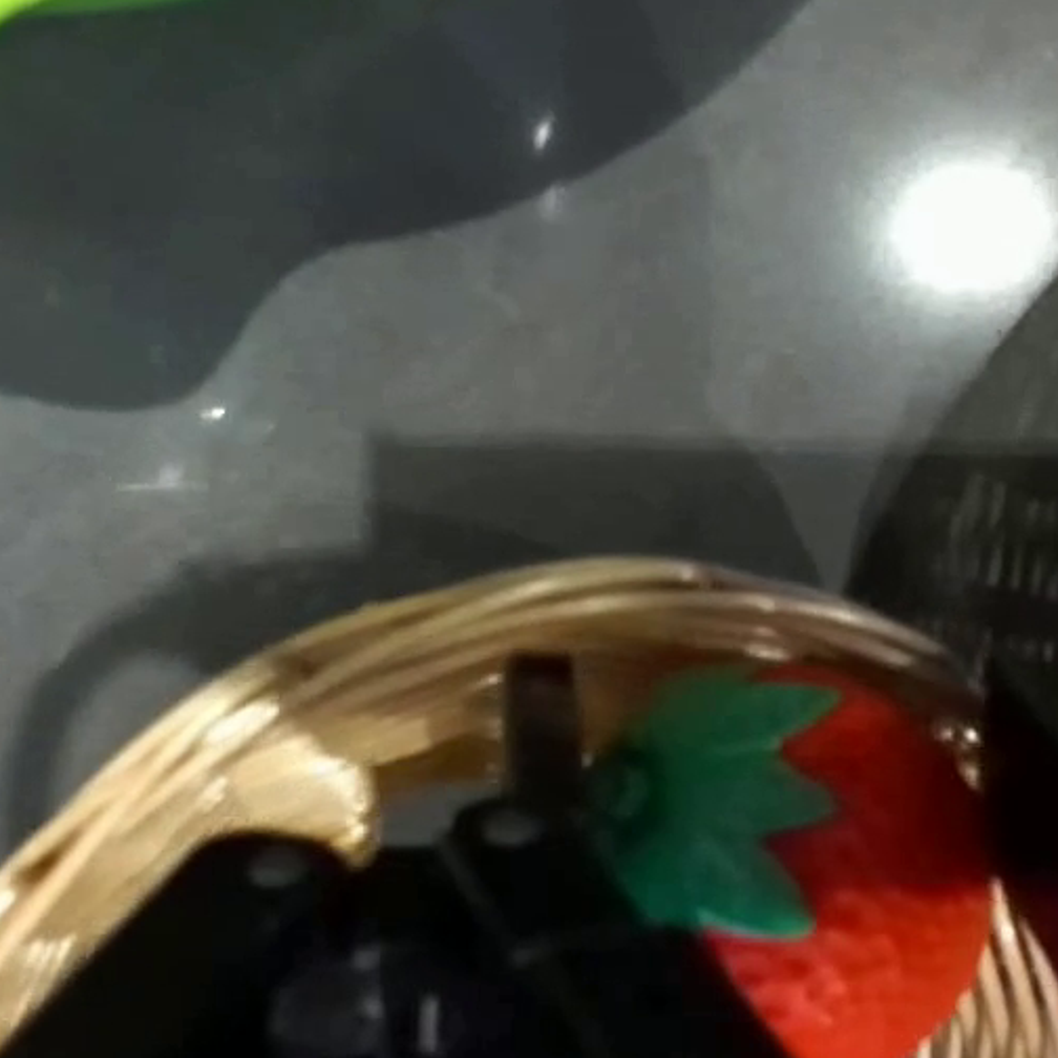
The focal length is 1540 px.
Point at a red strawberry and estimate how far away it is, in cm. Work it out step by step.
Position in the image: (790, 805)
Edge pixels: (657, 696), (962, 993)
Apparent span = √((962 - 657)² + (993 - 696)²) = 426 px
Real span ≈ 4.2 cm
Distance = focal length × real span / apparent span = 1540 × 4.2 / 426 = 15.2 cm
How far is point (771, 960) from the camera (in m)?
0.14
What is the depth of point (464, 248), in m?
0.21
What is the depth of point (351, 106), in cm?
20.2
